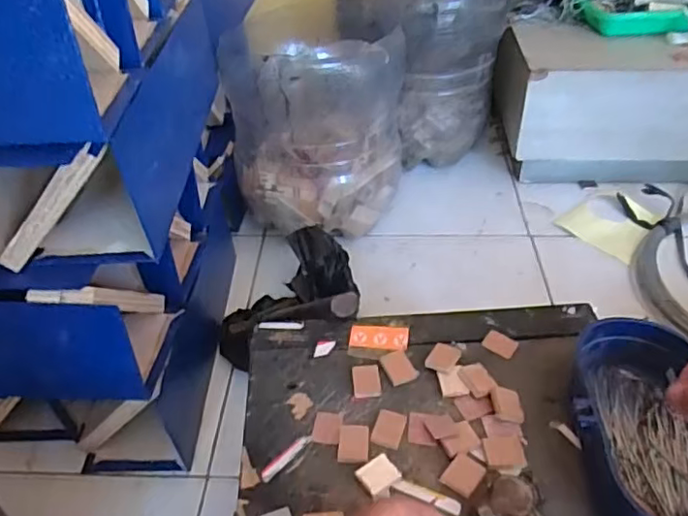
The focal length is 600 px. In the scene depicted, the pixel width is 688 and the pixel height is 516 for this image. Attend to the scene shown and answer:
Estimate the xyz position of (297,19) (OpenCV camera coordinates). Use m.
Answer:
(-0.079, -0.399, 1.004)

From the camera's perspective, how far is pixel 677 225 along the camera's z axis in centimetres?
88.8

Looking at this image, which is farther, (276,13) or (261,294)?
(276,13)

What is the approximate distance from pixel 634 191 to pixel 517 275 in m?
0.271

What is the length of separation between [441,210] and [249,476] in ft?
2.096

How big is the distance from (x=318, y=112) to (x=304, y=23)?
35.6 cm

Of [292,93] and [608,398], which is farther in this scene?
[292,93]

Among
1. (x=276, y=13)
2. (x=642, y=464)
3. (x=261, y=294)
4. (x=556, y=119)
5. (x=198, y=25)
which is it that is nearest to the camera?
(x=642, y=464)

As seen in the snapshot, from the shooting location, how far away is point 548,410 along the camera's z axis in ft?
1.373

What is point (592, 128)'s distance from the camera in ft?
2.970

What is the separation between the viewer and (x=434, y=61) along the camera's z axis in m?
0.878

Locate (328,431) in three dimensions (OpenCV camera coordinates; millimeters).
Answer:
(-11, 118, 409)

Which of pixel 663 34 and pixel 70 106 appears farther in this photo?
pixel 663 34

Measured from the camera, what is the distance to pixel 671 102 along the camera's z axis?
33.96 inches

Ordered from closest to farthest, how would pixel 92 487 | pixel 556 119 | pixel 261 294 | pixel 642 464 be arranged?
pixel 642 464 < pixel 92 487 < pixel 261 294 < pixel 556 119

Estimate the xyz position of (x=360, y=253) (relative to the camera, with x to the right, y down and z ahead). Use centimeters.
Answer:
(2.4, -0.6, 85.4)

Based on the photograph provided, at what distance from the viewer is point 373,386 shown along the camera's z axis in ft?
1.423

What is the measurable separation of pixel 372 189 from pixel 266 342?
0.413 m

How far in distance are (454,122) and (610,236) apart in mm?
293

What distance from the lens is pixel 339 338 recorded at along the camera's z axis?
474mm

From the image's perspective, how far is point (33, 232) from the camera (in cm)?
46.3

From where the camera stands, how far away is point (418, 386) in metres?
0.435

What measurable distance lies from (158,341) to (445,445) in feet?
1.047
